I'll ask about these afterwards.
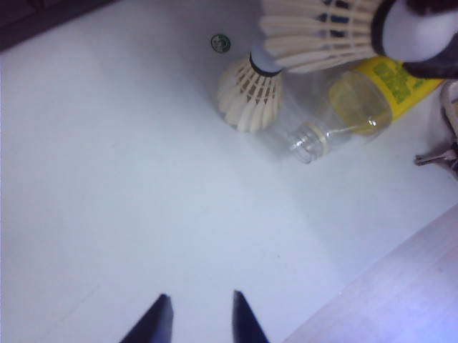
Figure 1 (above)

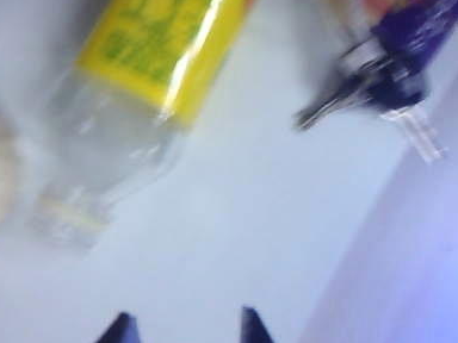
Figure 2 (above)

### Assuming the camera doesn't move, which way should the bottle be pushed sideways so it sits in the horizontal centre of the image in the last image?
Right.

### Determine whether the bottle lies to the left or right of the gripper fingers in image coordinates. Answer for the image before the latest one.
Right.

